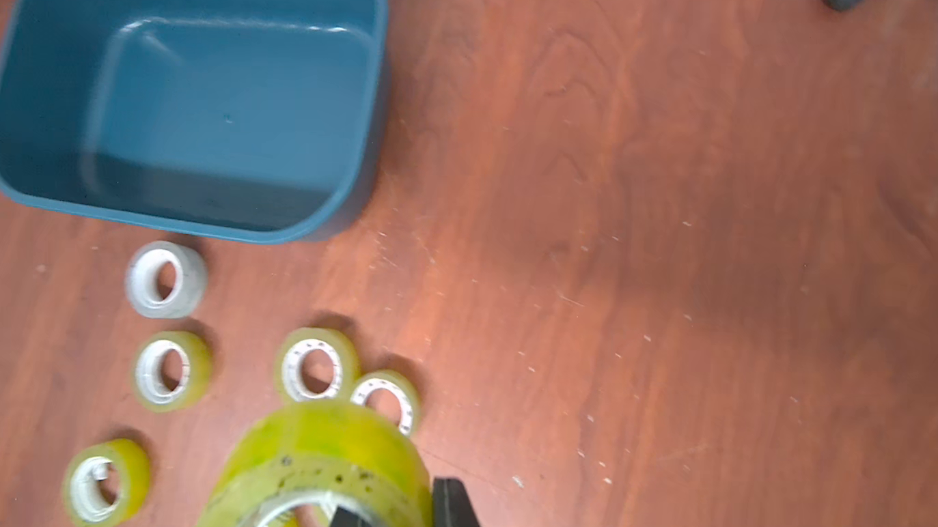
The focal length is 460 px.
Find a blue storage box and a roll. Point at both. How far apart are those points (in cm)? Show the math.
Blue storage box: pixel (187, 108), depth ≈ 32.6 cm
Roll: pixel (160, 398), depth ≈ 28.6 cm
Difference across the image ≈ 18.0 cm
Depth difference = 32.6 - 28.6 = 4.0 cm
Straight-line distance = √(difference across the image² + depth difference²) = √(18.0² + 4.0²) = 18.4 cm
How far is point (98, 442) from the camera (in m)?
0.306
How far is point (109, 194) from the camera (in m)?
0.328
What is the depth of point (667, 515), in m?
0.239
